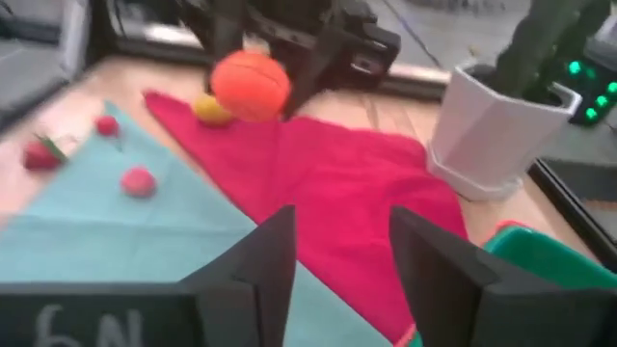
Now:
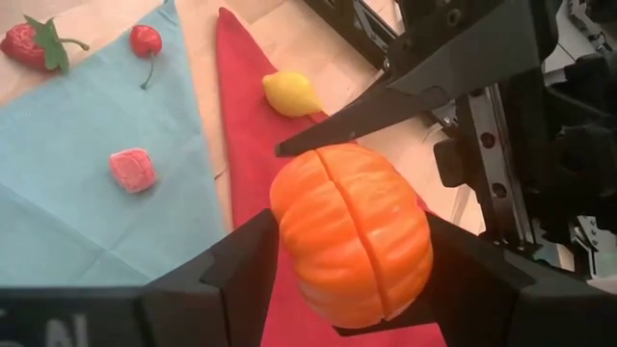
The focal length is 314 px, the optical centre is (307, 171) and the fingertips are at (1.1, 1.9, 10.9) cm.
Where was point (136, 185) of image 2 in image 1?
[144, 187]
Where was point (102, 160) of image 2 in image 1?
[116, 189]
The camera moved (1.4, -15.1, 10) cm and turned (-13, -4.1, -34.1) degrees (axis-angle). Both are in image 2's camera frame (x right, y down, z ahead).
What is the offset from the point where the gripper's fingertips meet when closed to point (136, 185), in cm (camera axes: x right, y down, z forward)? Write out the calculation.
Same point in image 1: (144, 187)
Lens distortion: small
Without the rotation = (144, 187) rotated by (13, 4.1, 34.1) degrees = (203, 30)
Shift in y = 30 - 185 = -155 px
Pixels from centre = 30 - 171 = -141 px
Depth = (focal length × move down - pixels from centre × move ahead) / shift = (314 × (-15.1) - (-141) × 10) / (-155) = (-4741.4 - (-1410)) / (-155) = -3331.4 / (-155) = 21.5 cm
Right of the camera = (x - centre x) × depth / focal length = (136 - 307) × 21.5 / 314 = -11.7 cm
Down from the camera = (y - centre y) × depth / focal length = (185 - 171) × 21.5 / 314 = 1.0 cm
Offset = (right, down, depth) - fingertips = (-11.7, 1.0, 21.5) - (1.1, 1.9, 10.9) = (-12.8, -0.9, 10.6) cm
Between the fingers? no
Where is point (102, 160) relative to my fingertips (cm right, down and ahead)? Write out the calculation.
Same point in image 1: (116, 189)
Lens distortion: small
Without the rotation = (116, 189) rotated by (13, 4.1, 34.1) degrees = (179, 16)
Shift in y = 16 - 160 = -144 px
Pixels from centre = 16 - 171 = -155 px
Depth = (focal length × move down - pixels from centre × move ahead) / shift = (314 × (-15.1) - (-155) × 10) / (-144) = (-4741.4 - (-1550)) / (-144) = -3191.4 / (-144) = 22.2 cm
Right of the camera = (x - centre x) × depth / focal length = (102 - 307) × 22.2 / 314 = -14.5 cm
Down from the camera = (y - centre y) × depth / focal length = (160 - 171) × 22.2 / 314 = -0.8 cm
Offset = (right, down, depth) - fingertips = (-14.5, -0.8, 22.2) - (1.1, 1.9, 10.9) = (-15.6, -2.7, 11.3) cm
Between the fingers? no
